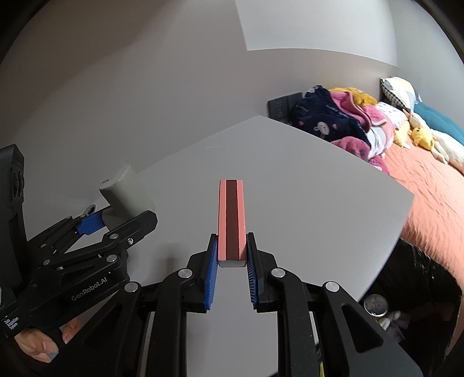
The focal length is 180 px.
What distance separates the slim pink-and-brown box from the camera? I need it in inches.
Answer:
4.7
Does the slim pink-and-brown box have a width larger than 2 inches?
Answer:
no
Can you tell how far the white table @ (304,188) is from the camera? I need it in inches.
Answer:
10.8
